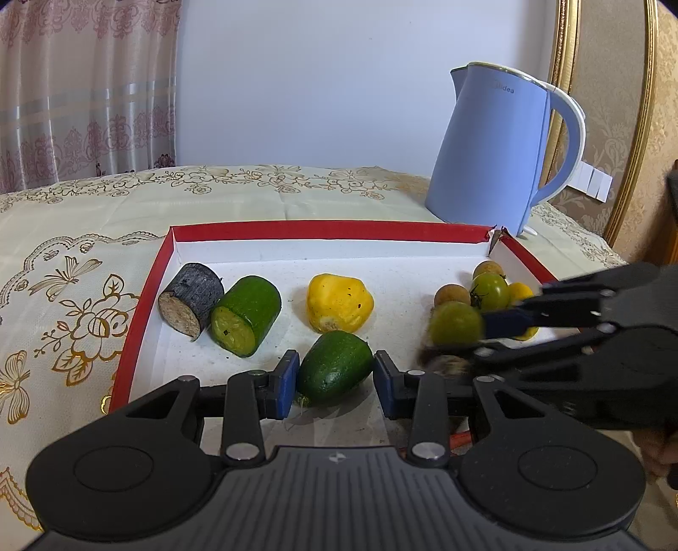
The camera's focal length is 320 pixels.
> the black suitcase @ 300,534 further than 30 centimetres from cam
This photo doesn't show any black suitcase.
> Say the depth of pixel 359,52. Reply in plain English.
From the viewpoint of this photo, pixel 359,52 is 77.9 centimetres away.
> What's the depth to pixel 445,264? Reply in plain English.
From where the picture was taken, pixel 445,264 is about 29.1 centimetres away.
> Point to the red-rimmed tray.
148,293
> Please tell me the depth of the blue kettle as seen from the camera. Reply in plain English.
From where the picture was taken, the blue kettle is about 33.4 centimetres away.
